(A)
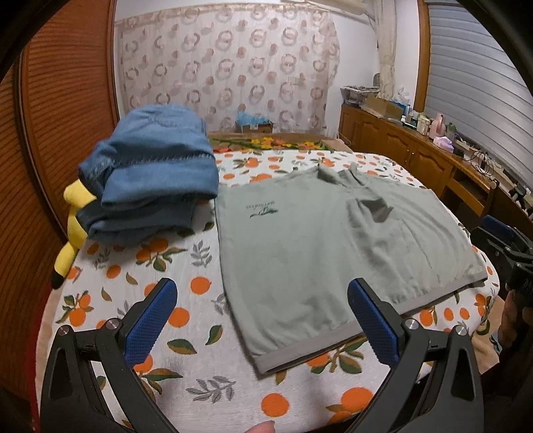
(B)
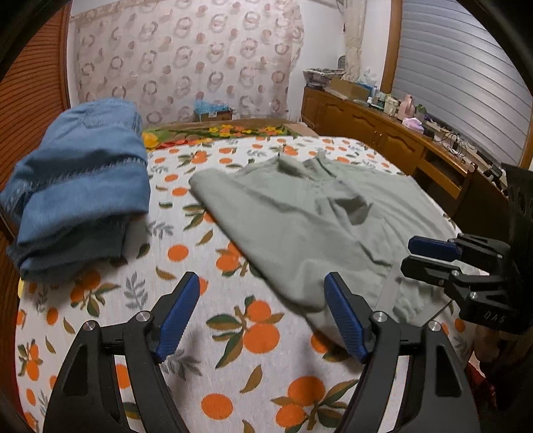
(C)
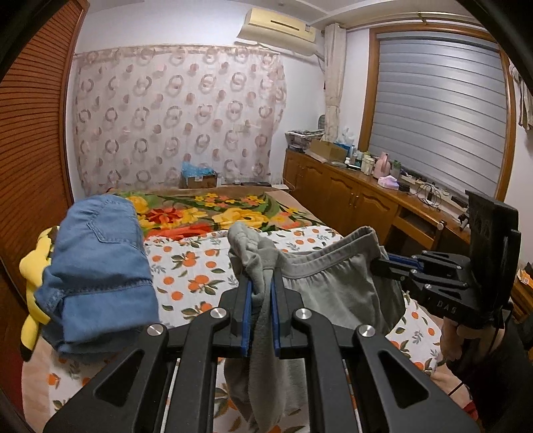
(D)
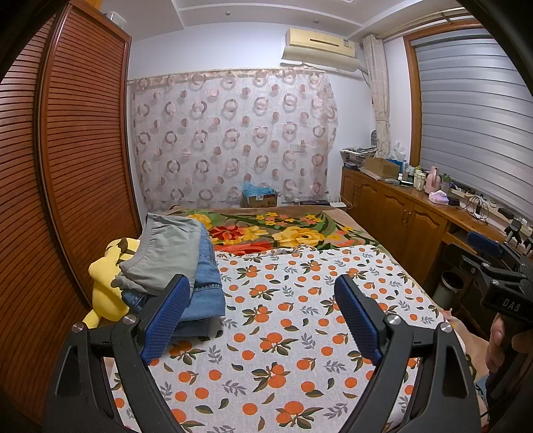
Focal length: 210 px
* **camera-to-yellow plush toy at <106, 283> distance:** 525 millimetres
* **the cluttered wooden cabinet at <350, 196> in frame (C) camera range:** 1575 millimetres
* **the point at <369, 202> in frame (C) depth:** 1390 millimetres
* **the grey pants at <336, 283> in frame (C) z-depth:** 161 millimetres
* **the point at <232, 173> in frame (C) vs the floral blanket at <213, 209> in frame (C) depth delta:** 965 millimetres
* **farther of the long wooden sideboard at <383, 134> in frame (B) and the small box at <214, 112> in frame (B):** the small box
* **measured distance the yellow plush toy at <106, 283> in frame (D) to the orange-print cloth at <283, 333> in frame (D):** 585 millimetres
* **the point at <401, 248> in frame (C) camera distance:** 1397 millimetres
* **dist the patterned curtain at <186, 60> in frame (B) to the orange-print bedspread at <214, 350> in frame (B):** 2135 millimetres
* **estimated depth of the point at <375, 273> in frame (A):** 205 millimetres
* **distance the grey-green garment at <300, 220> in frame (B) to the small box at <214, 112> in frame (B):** 1816 millimetres
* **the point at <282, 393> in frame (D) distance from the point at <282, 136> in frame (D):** 2216 millimetres
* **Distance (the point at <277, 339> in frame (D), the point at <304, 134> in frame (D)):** 2166 millimetres
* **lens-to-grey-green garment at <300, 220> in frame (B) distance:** 229 millimetres
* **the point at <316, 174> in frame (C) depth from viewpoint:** 1926 millimetres
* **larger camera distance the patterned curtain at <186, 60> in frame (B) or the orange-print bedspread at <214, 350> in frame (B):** the patterned curtain
